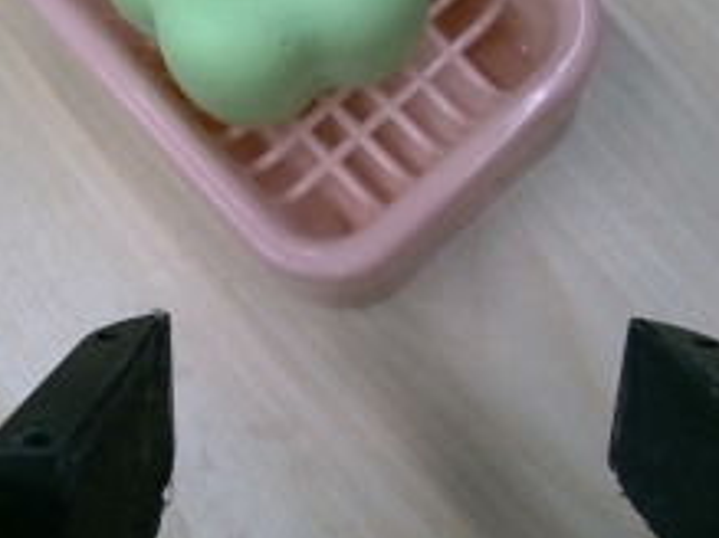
Looking at the point at x=375, y=80 and the point at x=559, y=165, what sits nearer the lens is the point at x=375, y=80.
The z-distance from the camera to the dish at x=484, y=113 is 154 mm.
The camera is separated from the point at x=231, y=195 by 140 mm.
How much farther the point at x=533, y=8 is than the point at x=369, y=24 from the camera: 20 mm.
From the dish at x=484, y=113 to the point at x=231, y=195 it is 56 mm.
The estimated depth of the point at x=412, y=247 from the camera is 142 mm.
Relative to the camera, the point at x=398, y=224 sits at a depth of 137 mm.
